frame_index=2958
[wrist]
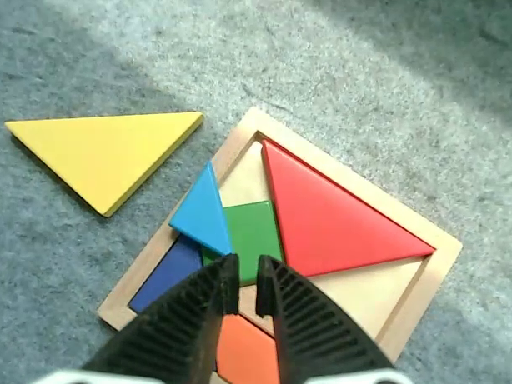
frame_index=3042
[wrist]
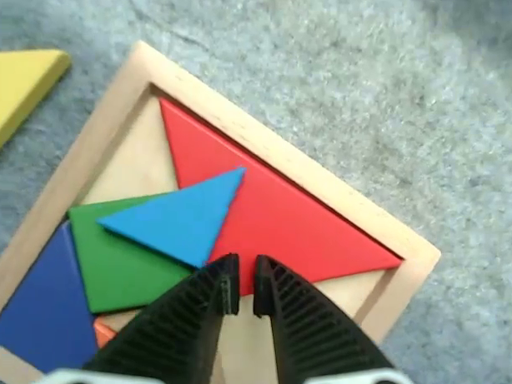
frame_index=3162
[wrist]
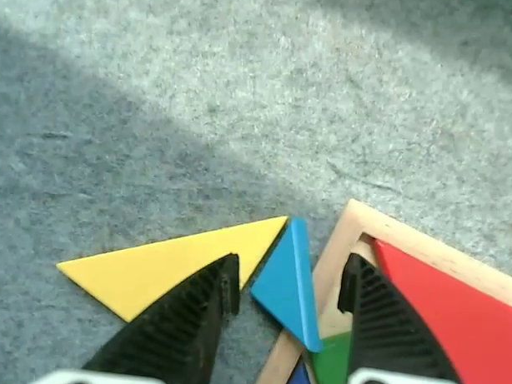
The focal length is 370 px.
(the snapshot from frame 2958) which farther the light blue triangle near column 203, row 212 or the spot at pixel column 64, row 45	the spot at pixel column 64, row 45
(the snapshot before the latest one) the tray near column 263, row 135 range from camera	123mm
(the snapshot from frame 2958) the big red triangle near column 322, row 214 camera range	174mm
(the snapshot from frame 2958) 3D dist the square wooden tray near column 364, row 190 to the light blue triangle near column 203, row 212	76mm
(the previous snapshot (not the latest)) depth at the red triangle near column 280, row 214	124mm
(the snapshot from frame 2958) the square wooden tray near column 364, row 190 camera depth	178mm
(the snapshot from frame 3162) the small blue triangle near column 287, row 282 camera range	136mm
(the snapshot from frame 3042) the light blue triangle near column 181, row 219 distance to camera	119mm
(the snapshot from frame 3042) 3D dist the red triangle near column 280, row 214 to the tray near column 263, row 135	27mm
